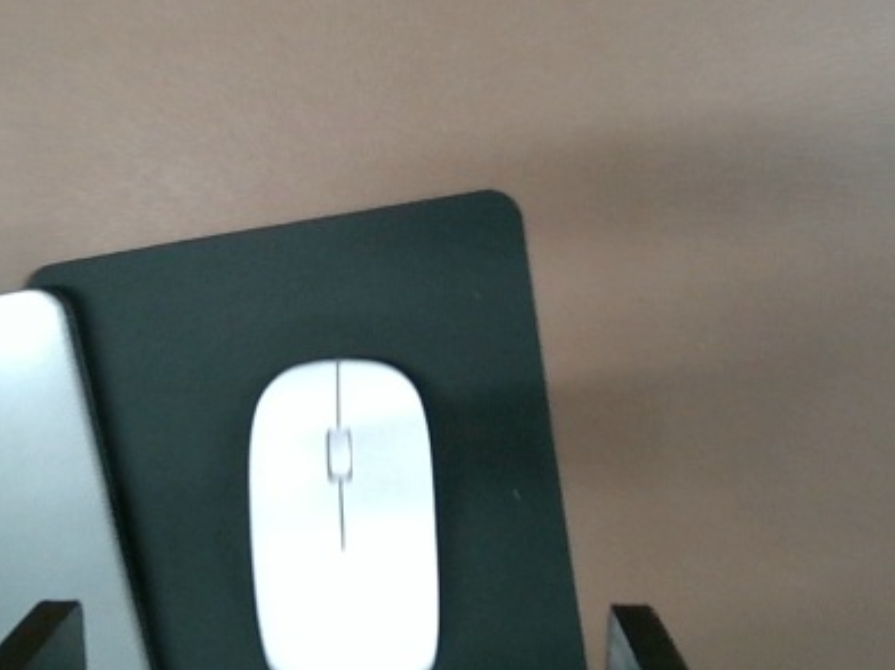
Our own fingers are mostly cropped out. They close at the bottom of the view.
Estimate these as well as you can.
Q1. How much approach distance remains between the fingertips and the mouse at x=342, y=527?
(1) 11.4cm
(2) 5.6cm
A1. 1

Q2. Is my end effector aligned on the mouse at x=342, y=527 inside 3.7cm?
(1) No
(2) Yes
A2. 2

